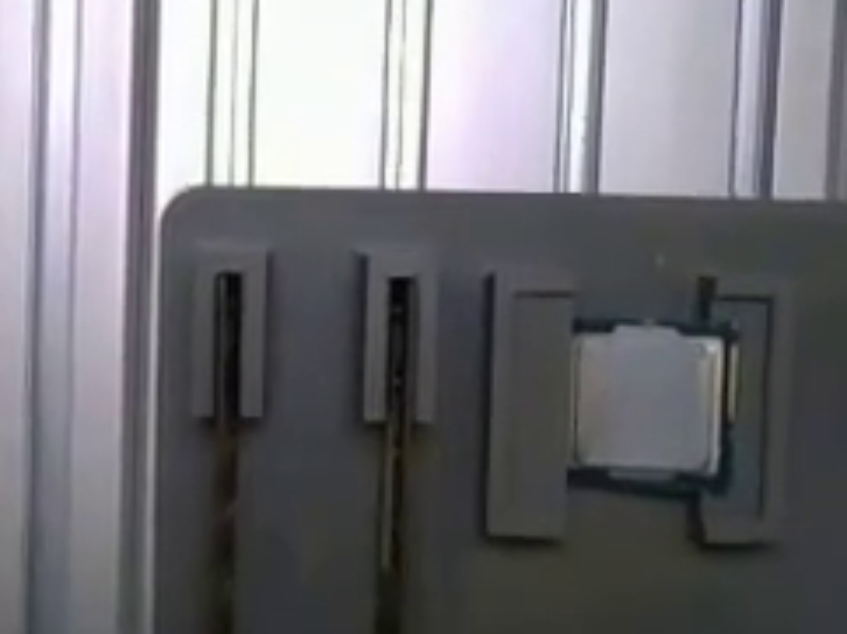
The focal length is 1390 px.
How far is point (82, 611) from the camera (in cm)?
31.7
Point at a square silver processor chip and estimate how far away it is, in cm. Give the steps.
Location: (645, 380)
Endpoints: (649, 324), (649, 481)
Apparent size = 481 − 324 = 157 px
Actual size ≈ 3.4 cm
Distance = focal length × actual size ÷ apparent size = 1390 × 3.4 ÷ 157 = 30.1 cm
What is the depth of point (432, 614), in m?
0.31
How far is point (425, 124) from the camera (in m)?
0.31
